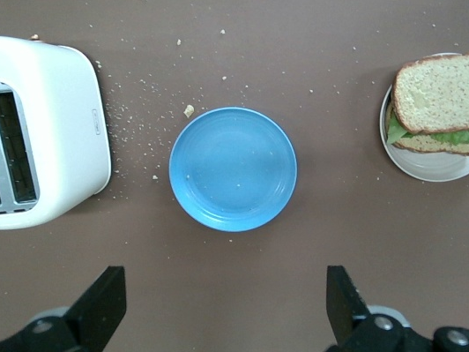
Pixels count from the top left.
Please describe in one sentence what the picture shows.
A brown surface scattered with crumbs holds a white toaster, a blue plate and a sandwich on a white plate, with two dark gripper fingers visible at the lower edge.

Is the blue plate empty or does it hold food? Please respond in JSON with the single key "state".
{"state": "empty"}

Find the distance between the sandwich located at 448,93 and the camera.
Roughly 477 millimeters.

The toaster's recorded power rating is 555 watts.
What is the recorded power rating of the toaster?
555 watts

lateral offset of the sandwich located at 448,93 from the gripper fingers?
290 millimeters to the right, roughly.

